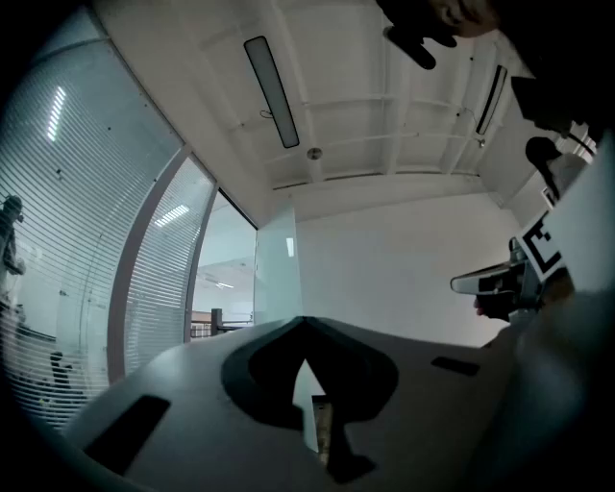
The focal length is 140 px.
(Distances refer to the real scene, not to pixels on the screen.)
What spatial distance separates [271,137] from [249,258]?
2.185 m

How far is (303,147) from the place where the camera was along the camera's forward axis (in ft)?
7.156

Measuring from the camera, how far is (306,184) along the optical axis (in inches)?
112.26

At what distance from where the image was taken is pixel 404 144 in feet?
6.936

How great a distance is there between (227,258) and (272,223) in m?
1.560

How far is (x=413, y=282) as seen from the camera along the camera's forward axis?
159.9 centimetres

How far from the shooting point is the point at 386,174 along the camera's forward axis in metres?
2.566

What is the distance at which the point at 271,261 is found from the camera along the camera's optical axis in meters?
1.493

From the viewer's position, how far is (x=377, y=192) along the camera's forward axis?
2430 millimetres

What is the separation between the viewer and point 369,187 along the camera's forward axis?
2515mm

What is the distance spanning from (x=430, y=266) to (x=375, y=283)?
849 millimetres

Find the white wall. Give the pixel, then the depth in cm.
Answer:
(405, 268), 169.3 cm

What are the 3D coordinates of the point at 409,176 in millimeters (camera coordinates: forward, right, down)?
(2473, 2158, -1440)

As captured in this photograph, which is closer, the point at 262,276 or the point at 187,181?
the point at 187,181

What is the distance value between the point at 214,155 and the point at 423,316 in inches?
119.83

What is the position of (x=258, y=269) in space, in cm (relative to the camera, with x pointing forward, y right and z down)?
(173.5, -60.5, 30.7)

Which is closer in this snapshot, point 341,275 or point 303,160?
point 341,275

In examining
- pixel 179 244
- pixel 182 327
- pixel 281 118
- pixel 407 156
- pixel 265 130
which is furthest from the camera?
pixel 407 156
